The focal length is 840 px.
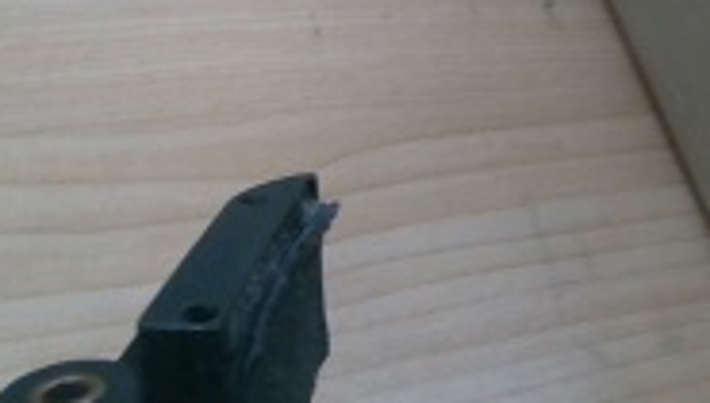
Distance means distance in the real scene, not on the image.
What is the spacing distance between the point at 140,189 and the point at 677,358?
119 mm

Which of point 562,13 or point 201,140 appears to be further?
point 562,13

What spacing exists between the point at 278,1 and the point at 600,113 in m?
0.09

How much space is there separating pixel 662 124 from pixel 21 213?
147mm

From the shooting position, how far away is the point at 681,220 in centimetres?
18.3

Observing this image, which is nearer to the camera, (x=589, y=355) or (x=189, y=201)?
(x=589, y=355)

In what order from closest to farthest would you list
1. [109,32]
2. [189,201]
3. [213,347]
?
[213,347], [189,201], [109,32]

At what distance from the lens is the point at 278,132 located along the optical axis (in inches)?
7.75

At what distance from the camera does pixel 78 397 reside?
0.228ft

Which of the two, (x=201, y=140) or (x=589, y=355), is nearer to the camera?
(x=589, y=355)

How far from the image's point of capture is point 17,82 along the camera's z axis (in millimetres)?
205

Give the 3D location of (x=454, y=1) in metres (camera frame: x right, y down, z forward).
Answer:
(0.027, -0.054, 0.224)

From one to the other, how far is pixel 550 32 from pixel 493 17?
0.02m

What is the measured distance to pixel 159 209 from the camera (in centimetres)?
18.4

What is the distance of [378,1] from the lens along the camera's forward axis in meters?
0.22

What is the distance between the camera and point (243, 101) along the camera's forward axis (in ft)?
0.66

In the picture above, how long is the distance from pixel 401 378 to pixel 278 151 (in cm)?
6.1

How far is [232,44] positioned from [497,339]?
0.332ft

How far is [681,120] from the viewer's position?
186mm

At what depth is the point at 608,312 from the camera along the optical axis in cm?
16.9

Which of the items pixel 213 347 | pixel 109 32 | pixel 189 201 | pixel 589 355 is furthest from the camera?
pixel 109 32

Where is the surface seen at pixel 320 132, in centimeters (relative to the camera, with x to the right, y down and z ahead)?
(-0.7, -1.6, 19.7)

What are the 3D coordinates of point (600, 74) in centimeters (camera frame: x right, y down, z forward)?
(6.3, -3.3, 20.8)
